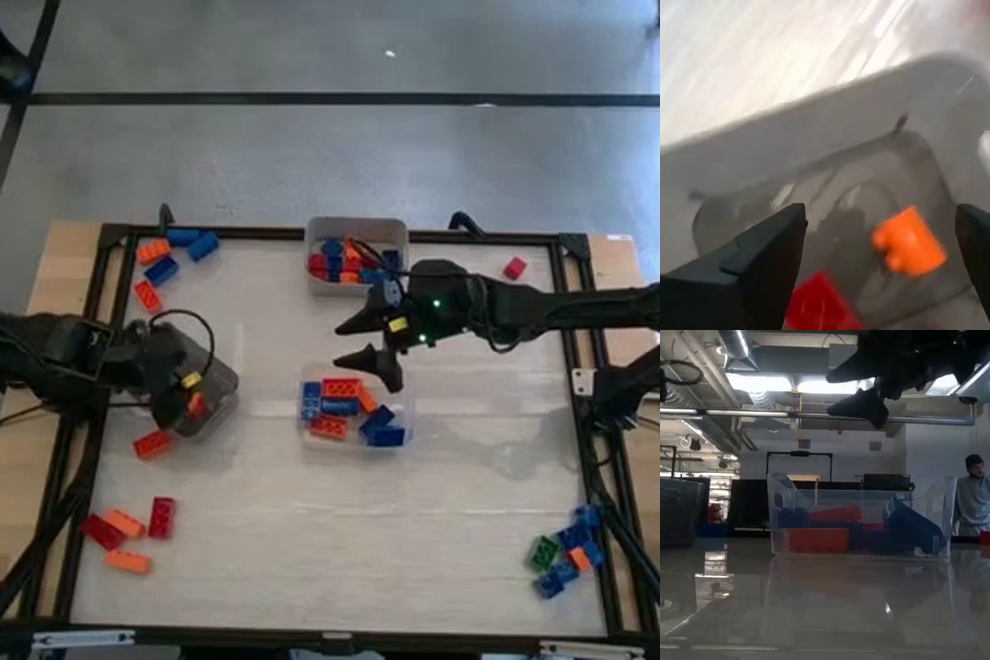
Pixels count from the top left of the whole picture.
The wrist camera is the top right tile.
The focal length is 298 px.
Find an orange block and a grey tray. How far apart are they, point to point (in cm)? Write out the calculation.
Orange block: at (908, 240), depth ≈ 15.4 cm
Grey tray: at (779, 147), depth ≈ 21.4 cm
Offset across the image ≈ 9.6 cm
Depth offset = 21.4 − 15.4 = 6.0 cm
Total distance = √(offset across the image² + depth offset²) = √(9.6² + 6.0²) = 11.3 cm
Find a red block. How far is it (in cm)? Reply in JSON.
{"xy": [821, 301], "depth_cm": 17.1}
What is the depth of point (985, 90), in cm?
22.7
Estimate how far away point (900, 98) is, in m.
0.224
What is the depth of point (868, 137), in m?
0.217
